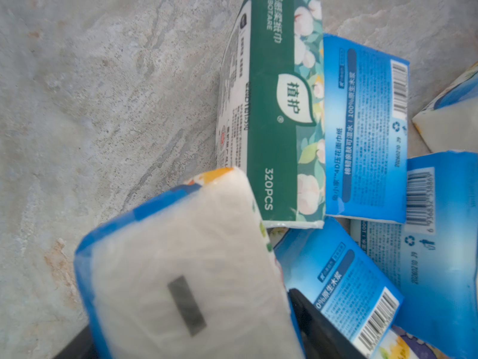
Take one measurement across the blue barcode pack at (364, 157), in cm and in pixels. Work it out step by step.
True span ≈ 12.6 cm
Opposite edges: (363, 218), (366, 47)
Apparent span = √((366 - 363)² + (218 - 47)²) = 171 px
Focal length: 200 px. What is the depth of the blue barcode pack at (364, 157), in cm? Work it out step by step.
Depth = focal length · true span / apparent span = 200 · 12.6 / 171 = 14.7 cm
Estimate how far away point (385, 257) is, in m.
0.174
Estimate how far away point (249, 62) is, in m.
0.122
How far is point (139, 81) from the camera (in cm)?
19.5
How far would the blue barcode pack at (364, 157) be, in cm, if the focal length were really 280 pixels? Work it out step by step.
Depth = focal length · true span / apparent span = 280 · 12.6 / 171 = 20.6 cm
